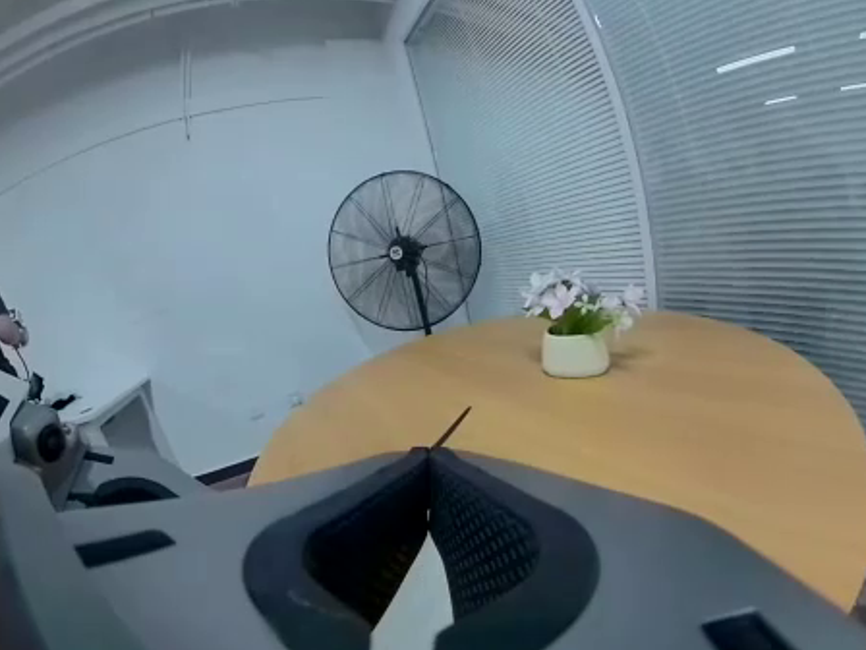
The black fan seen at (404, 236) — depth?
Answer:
Depth: 141.8 centimeters.
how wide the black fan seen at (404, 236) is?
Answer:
Probably around 75.4 centimeters.
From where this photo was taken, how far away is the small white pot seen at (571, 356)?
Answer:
48.2 centimeters, roughly.
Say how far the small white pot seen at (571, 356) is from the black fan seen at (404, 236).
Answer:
109.4 centimeters or so.
